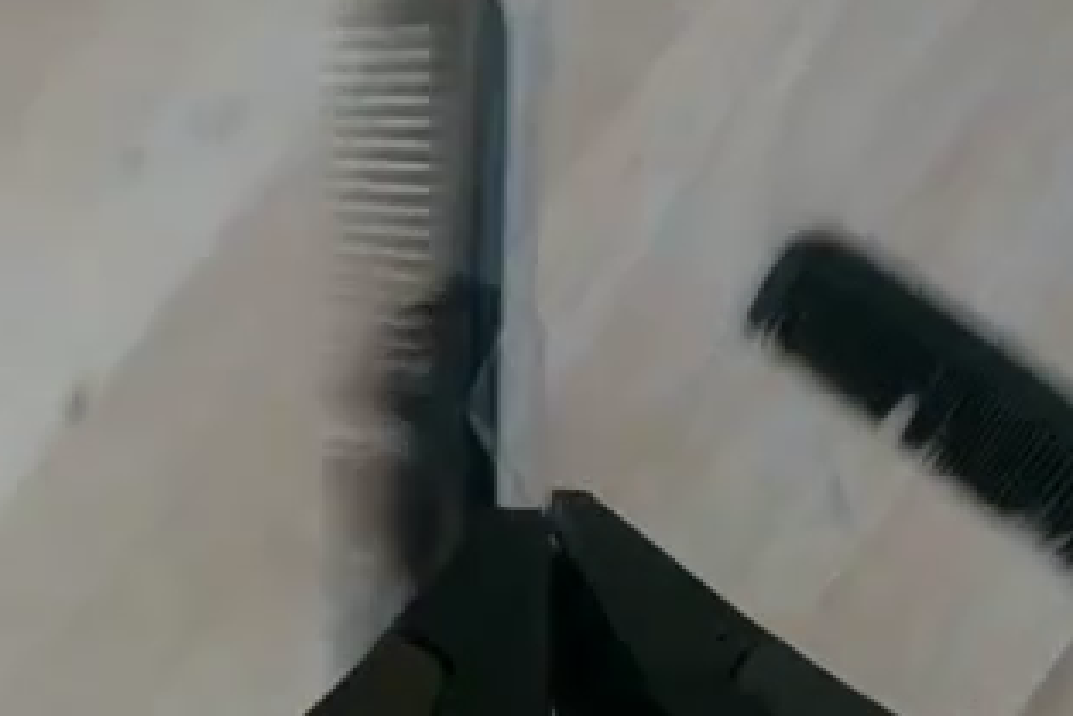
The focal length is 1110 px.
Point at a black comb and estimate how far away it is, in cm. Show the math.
Location: (995, 429)
Endpoints: (984, 506), (1064, 399)
Size in the image = sqrt((1064 - 984)^2 + (506 - 399)^2) = 134 px
Actual size: about 2.8 cm
Distance = focal length * actual size / size in the image = 1110 * 2.8 / 134 = 23.2 cm
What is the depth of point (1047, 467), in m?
0.23
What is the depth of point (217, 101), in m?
0.22
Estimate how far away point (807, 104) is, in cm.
22.8
